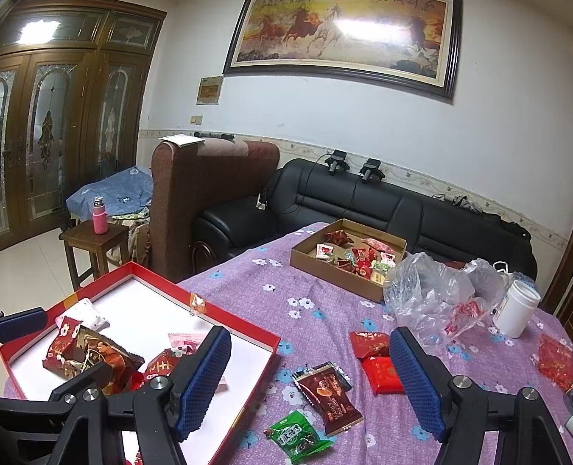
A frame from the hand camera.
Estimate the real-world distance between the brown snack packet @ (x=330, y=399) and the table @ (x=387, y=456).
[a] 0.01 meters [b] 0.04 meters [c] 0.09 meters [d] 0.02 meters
[c]
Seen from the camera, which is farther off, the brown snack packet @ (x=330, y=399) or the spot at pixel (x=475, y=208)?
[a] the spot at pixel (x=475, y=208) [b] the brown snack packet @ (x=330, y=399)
[a]
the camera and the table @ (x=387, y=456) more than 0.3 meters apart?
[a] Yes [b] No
[b]
